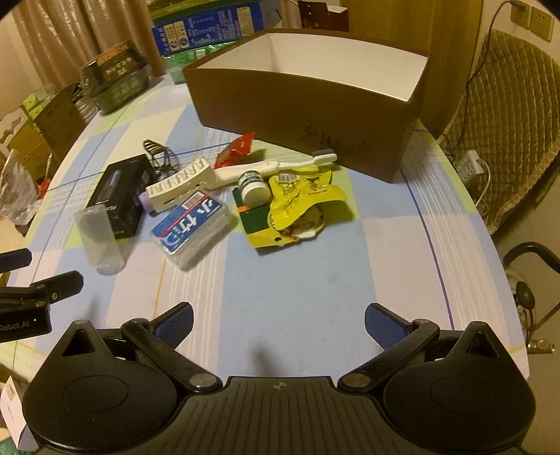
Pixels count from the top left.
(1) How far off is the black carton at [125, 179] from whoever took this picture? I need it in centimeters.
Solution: about 30.8 centimeters
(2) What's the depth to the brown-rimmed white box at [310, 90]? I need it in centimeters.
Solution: about 25.5 centimeters
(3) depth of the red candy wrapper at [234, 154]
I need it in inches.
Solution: about 12.6 inches
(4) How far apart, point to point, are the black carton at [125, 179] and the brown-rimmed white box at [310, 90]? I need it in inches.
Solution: about 10.4 inches
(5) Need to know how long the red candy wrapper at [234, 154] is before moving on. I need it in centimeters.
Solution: about 5.7 centimeters
